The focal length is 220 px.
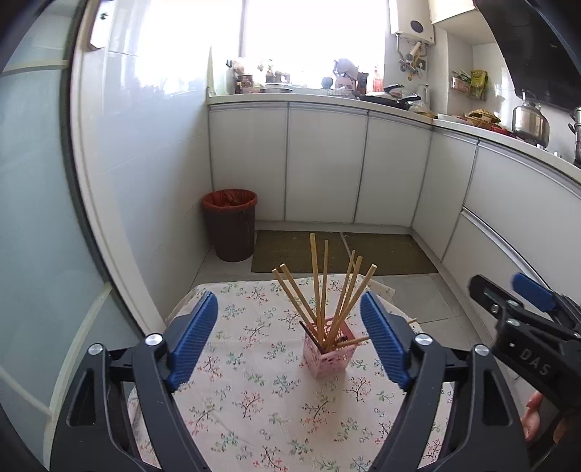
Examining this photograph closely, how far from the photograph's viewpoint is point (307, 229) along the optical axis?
52.43 inches

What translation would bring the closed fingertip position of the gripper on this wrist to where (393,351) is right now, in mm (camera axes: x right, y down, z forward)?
(43, 13, -53)

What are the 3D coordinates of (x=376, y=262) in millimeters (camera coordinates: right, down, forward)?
(448, 132, 1108)

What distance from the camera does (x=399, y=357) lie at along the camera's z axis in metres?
0.072

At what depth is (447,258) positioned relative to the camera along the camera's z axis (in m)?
0.919

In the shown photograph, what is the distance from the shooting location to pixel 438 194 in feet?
3.273

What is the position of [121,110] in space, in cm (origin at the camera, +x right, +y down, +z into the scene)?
(-40.9, -30.6, 35.7)

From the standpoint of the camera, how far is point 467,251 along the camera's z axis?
766mm

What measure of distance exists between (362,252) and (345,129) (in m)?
0.656

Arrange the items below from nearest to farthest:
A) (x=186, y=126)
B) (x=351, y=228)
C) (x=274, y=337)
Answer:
(x=274, y=337)
(x=186, y=126)
(x=351, y=228)

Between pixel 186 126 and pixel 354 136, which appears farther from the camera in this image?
pixel 354 136

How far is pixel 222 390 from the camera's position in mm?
327

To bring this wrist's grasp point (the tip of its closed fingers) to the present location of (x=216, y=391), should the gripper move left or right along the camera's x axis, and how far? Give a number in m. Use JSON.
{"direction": "left", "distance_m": 0.134}

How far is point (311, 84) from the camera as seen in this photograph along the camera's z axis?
4.501 feet

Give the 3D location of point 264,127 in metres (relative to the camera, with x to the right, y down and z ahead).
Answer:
(-0.126, -0.537, 1.004)

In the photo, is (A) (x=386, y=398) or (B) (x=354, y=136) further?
(B) (x=354, y=136)

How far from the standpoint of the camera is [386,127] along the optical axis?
0.989 meters

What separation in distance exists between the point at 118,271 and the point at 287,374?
36.3 centimetres

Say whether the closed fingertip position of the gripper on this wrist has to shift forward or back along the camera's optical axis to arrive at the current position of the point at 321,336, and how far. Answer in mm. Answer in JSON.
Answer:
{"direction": "forward", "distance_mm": 224}

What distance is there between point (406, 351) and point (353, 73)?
1589 millimetres

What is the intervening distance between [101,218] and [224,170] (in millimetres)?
920

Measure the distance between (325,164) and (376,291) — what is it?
2.357 feet

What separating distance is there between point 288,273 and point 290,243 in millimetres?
900

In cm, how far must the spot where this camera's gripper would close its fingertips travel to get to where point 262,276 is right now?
89.5

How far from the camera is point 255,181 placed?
1.153 metres

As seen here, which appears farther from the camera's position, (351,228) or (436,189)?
(351,228)

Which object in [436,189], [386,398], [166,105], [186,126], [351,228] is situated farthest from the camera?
[351,228]
